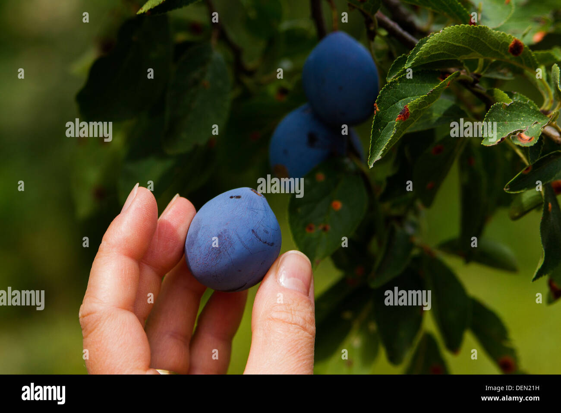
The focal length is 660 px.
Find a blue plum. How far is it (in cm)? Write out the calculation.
Position in the image: (232, 240)
Edge pixels: (207, 286), (259, 193)
Span in pixels = sqrt((259 - 207)**2 + (286 - 193)**2) = 107 px
Actual span ~ 3.8 cm
Distance from the camera = focal length * actual span / span in pixels = 660 * 3.8 / 107 = 23.4 cm
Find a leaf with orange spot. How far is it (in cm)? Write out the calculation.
Position in the image: (324, 210)
Edge pixels: (306, 254), (350, 160)
Span in pixels = sqrt((350 - 306)**2 + (254 - 160)**2) = 104 px
Actual span ~ 4.0 cm
Distance from the camera = focal length * actual span / span in pixels = 660 * 4.0 / 104 = 25.4 cm
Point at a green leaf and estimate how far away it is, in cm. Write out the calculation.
Position in the image: (473, 47)
Edge pixels: (411, 54), (531, 52)
Span in pixels = sqrt((531 - 411)**2 + (54 - 52)**2) = 120 px
Actual span ~ 3.9 cm
Distance from the camera = focal length * actual span / span in pixels = 660 * 3.9 / 120 = 21.4 cm
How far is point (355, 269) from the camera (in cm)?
28.5
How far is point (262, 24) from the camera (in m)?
0.327
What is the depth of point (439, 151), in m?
0.249
